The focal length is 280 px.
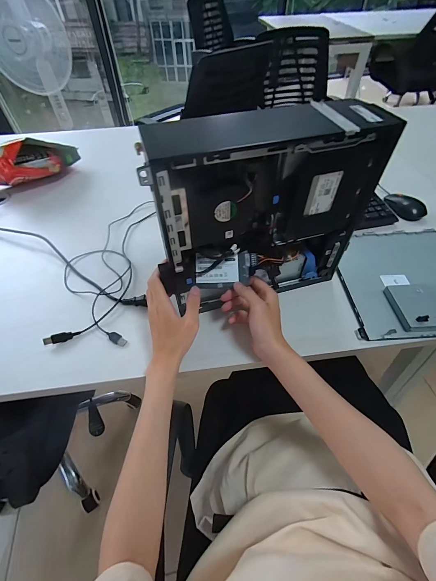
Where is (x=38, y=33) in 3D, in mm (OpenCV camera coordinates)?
(-940, -1350, 1457)

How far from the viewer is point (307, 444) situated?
450 millimetres

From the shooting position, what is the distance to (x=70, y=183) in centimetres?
84.3

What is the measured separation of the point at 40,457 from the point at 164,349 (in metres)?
0.50

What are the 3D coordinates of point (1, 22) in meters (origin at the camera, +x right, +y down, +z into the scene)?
(-1.057, -1.310, 1.358)

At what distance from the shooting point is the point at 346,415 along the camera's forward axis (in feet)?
1.21

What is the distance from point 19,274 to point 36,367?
21.9 centimetres

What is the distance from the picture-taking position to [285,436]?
18.71 inches

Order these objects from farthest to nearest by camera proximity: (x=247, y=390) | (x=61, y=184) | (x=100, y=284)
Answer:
(x=61, y=184)
(x=247, y=390)
(x=100, y=284)

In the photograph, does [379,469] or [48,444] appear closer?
[379,469]

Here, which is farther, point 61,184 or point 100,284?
point 61,184

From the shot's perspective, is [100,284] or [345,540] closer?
[345,540]

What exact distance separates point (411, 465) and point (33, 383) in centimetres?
56.0

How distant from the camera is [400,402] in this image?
1016 millimetres

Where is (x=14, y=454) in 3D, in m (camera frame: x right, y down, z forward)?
(-0.421, 0.341, 0.575)

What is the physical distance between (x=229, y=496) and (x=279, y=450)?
0.350ft

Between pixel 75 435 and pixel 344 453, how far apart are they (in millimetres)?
908

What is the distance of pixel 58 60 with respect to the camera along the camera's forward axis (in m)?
1.58

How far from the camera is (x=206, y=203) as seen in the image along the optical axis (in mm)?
365

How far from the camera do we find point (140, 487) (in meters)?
0.35

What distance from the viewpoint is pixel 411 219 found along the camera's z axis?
26.49 inches

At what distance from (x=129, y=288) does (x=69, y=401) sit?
1.259 feet

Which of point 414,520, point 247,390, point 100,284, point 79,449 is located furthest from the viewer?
point 79,449
